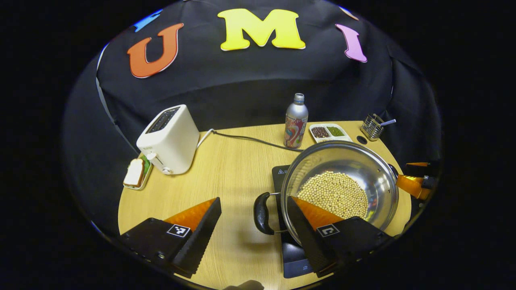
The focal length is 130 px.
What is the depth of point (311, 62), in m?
0.392
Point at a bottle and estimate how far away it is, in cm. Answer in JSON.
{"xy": [296, 116], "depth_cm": 30.5}
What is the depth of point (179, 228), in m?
0.065
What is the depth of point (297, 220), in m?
0.103
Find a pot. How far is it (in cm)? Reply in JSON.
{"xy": [337, 156], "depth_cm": 23.6}
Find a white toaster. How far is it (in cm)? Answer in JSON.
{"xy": [167, 141], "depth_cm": 25.6}
